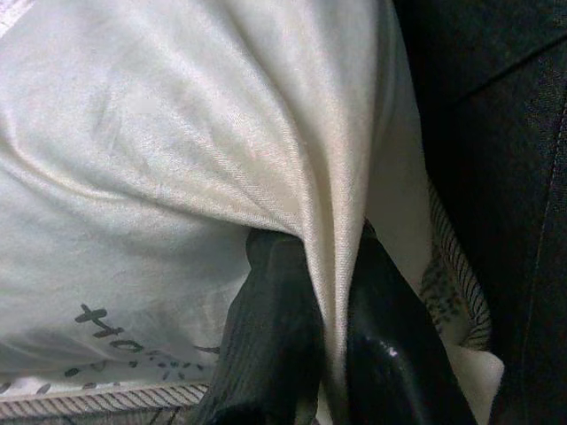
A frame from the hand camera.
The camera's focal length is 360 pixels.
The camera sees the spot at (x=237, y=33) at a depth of 4 inches.
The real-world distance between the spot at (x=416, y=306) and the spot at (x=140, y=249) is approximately 3 inches.
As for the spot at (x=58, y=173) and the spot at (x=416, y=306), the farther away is the spot at (x=58, y=173).
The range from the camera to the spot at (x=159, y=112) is 4 inches.
